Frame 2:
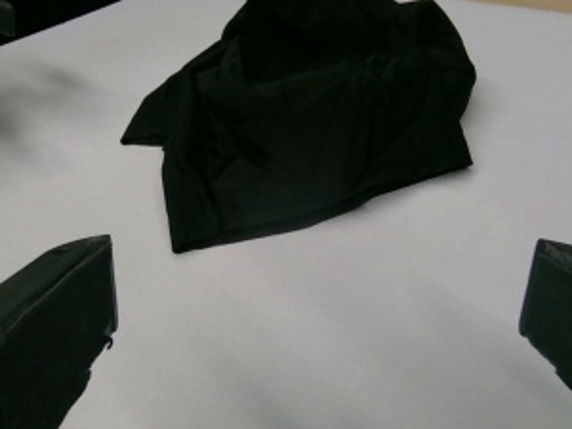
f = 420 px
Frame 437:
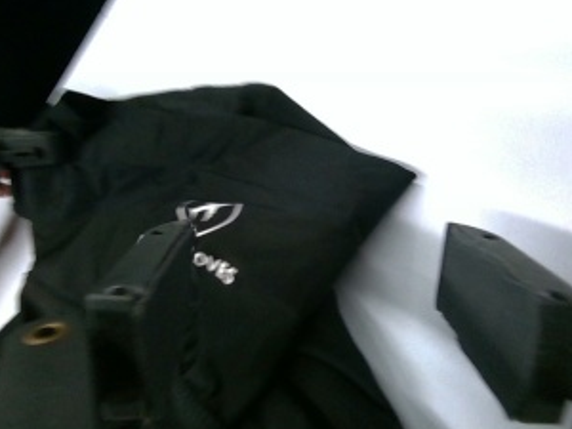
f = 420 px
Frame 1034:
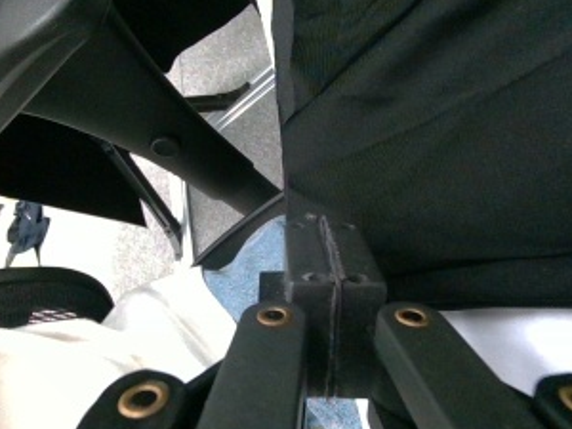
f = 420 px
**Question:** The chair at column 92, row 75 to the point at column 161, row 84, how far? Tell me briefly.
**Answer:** About 5.0 centimetres, straight-line.

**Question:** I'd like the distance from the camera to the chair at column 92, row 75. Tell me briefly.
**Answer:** Looks like 28.0 centimetres.

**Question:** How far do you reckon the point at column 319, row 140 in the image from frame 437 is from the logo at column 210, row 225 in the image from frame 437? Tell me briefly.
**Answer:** Around 6.6 centimetres, point to point.

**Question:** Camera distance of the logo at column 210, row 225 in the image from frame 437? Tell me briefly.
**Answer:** Around 19.9 centimetres.

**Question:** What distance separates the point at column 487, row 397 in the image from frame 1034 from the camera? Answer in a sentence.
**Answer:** The camera is 5.3 centimetres from the point at column 487, row 397 in the image from frame 1034.

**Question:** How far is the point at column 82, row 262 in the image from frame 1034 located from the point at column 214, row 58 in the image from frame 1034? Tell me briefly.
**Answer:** About 106.1 centimetres, straight-line.

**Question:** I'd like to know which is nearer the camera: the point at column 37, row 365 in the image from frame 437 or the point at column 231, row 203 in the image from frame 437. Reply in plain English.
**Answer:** The point at column 37, row 365 in the image from frame 437, it seems.

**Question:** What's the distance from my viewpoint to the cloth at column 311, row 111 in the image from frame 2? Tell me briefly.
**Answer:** Close to 22.2 centimetres.

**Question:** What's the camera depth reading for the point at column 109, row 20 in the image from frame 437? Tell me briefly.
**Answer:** Around 41.2 centimetres.

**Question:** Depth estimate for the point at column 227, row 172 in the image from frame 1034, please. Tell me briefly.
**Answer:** Looks like 40.7 centimetres.

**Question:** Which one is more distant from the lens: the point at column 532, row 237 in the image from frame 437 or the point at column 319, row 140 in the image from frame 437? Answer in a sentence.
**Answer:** The point at column 319, row 140 in the image from frame 437 is further.

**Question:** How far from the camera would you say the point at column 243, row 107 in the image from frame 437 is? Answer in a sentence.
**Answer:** The point at column 243, row 107 in the image from frame 437 sits about 22.2 centimetres away.

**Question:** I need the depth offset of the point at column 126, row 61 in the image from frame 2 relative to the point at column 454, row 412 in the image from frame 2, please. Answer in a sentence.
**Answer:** The point at column 126, row 61 in the image from frame 2 sits 26.0 centimetres further back.

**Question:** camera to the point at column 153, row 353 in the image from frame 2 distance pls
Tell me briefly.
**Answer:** Estimated at 17.3 centimetres.

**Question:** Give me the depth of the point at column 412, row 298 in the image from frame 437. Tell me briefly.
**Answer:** Approximately 15.4 centimetres.

